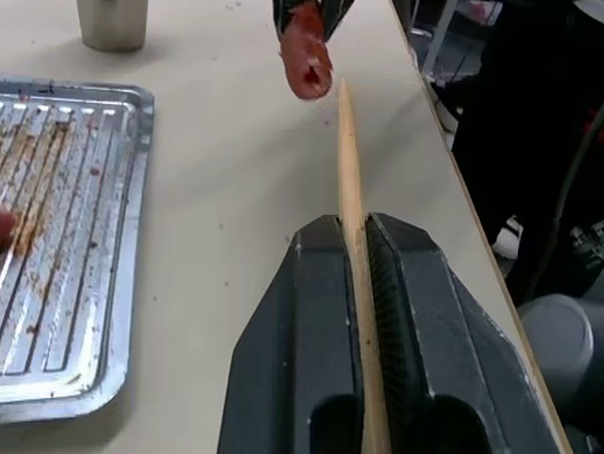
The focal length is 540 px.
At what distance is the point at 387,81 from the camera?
456 mm

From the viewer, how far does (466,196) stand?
1.137ft

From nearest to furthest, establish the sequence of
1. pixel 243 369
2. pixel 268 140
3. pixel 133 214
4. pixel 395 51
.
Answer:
1. pixel 243 369
2. pixel 133 214
3. pixel 268 140
4. pixel 395 51

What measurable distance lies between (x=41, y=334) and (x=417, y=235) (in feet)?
0.60

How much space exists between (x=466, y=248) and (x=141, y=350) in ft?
0.61

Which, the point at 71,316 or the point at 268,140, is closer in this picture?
the point at 71,316

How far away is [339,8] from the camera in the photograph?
0.25 metres

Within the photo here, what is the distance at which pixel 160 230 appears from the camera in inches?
10.67

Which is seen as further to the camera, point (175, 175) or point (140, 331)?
point (175, 175)

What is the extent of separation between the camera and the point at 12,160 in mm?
289

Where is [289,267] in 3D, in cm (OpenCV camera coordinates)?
(-0.2, 0.6, 7.6)

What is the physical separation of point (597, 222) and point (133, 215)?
2.280ft

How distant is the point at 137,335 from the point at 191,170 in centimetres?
11.9

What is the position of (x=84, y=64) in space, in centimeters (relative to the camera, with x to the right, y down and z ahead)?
(-16.1, -12.0, 39.2)

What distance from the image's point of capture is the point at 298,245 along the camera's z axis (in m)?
0.08

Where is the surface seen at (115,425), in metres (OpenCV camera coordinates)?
(-0.065, 0.070, 0.192)

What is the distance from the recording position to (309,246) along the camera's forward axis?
79 mm

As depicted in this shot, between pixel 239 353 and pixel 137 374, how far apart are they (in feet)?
0.51

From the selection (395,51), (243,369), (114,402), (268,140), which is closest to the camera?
(243,369)

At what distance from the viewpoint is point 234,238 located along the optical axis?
0.27 m

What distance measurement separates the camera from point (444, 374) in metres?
0.06

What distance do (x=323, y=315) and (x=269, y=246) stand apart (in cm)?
20.5

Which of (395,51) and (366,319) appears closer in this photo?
(366,319)
